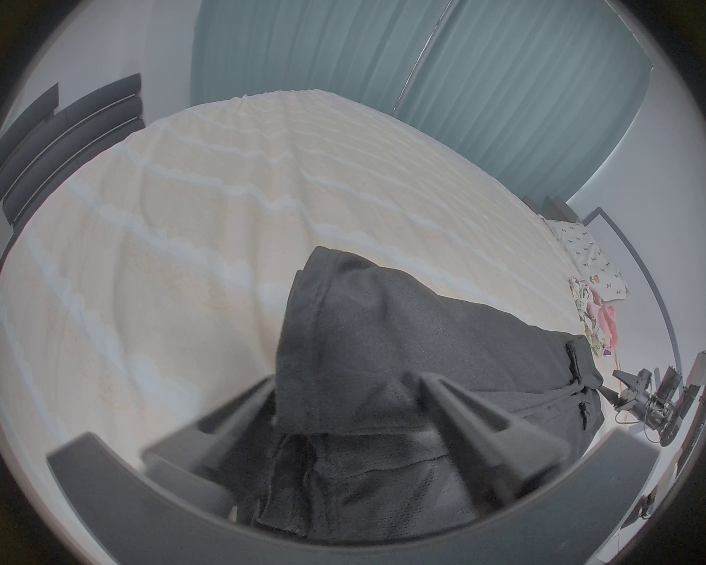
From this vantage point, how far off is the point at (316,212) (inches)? 6.2 inches.
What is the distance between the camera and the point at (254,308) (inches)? 3.7 inches.
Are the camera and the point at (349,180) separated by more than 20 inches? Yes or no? No.
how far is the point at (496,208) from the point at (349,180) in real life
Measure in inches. 18.3 inches.
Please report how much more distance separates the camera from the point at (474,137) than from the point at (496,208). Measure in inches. 21.1 inches.
